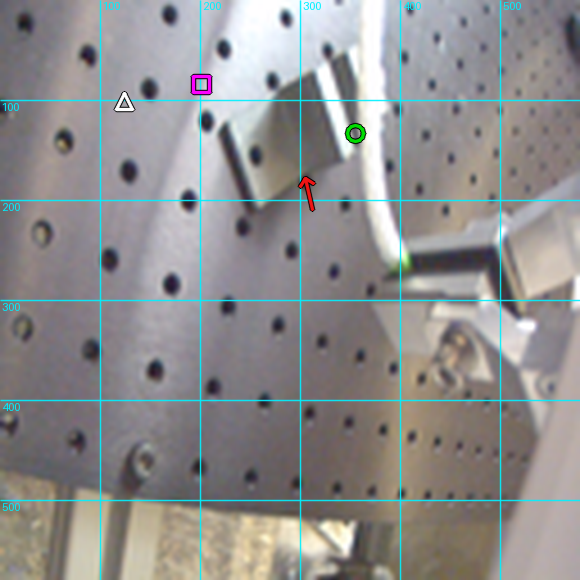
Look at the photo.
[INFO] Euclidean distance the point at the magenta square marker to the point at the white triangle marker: 0.032 m
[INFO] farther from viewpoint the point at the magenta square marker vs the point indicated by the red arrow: the point indicated by the red arrow
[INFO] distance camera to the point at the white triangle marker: 0.161 m
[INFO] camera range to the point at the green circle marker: 0.203 m
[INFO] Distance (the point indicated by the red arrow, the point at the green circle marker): 0.028 m
